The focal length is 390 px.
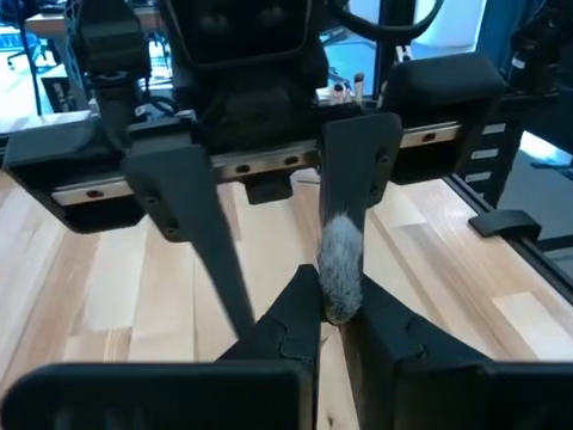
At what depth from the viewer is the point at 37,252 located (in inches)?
14.19

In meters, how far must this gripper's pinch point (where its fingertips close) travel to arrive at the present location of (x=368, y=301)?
0.028

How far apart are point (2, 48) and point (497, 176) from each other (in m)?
4.442

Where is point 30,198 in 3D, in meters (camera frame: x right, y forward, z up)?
(-0.288, 0.439, 0.018)

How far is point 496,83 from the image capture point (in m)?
0.142

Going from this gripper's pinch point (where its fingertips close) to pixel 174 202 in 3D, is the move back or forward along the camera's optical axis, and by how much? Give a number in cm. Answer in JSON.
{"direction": "forward", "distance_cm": 3.2}

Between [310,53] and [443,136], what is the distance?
65mm

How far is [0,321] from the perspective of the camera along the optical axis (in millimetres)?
295

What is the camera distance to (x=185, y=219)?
0.466 ft

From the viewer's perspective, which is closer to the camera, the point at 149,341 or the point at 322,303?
the point at 322,303

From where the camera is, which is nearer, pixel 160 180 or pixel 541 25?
pixel 160 180

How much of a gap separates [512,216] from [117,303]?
35.4 centimetres

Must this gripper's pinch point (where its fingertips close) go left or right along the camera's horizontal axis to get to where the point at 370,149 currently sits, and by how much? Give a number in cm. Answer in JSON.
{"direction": "right", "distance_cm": 1.9}

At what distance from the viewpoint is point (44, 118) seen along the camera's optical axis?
629 millimetres

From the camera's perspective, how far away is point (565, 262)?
151.3 centimetres

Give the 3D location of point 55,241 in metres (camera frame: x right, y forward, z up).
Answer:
(-0.220, 0.372, -0.026)

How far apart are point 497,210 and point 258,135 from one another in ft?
0.990

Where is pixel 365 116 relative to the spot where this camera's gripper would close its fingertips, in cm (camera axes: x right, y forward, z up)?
(1.7, 3.7, 5.7)

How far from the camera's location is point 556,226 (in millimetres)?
1702

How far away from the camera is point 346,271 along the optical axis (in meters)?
0.092

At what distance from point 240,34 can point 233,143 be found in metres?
0.039

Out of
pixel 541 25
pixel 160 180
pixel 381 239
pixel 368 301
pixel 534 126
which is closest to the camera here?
pixel 368 301

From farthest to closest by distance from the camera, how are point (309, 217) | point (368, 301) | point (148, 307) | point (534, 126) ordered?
point (534, 126), point (309, 217), point (148, 307), point (368, 301)

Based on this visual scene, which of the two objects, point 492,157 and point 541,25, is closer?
point 541,25

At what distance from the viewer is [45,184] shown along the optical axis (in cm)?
14.6

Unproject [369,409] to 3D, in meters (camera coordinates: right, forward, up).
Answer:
(0.016, 0.074, -0.038)

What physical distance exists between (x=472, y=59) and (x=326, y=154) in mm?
68
